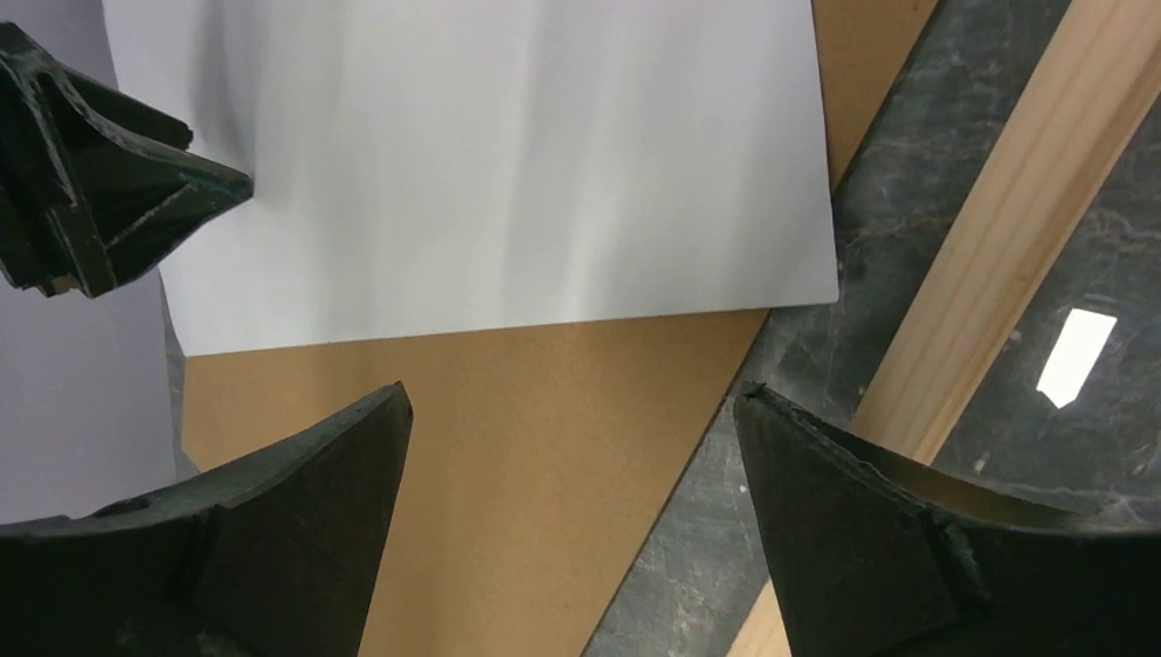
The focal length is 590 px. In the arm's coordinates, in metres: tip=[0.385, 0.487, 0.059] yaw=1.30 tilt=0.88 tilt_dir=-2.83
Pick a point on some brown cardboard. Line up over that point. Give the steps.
Brown cardboard: pixel (566, 409)
Spot straight below the gripper: (648, 363)
Error right in the picture ≈ -0.032 m
Error up in the picture ≈ -0.021 m
Picture right, in the arm's axes = (cos(yaw), sin(yaw)) = (cos(1.30), sin(1.30)) = (0.267, 0.964)
Picture up, in the arm's axes = (-sin(yaw), cos(yaw)) = (-0.964, 0.267)
Move = error right · picture right + error up · picture up = -0.032 · (0.267, 0.964) + (-0.021) · (-0.964, 0.267) = (0.012, -0.036) m
Target = tip + move = (0.385, 0.487) + (0.012, -0.036) = (0.397, 0.451) m
Distance to move = √(0.012² + (-0.036)²) = 0.038 m
Lined up already (within 0.02 m)? 0.038 ≥ 0.02, so no
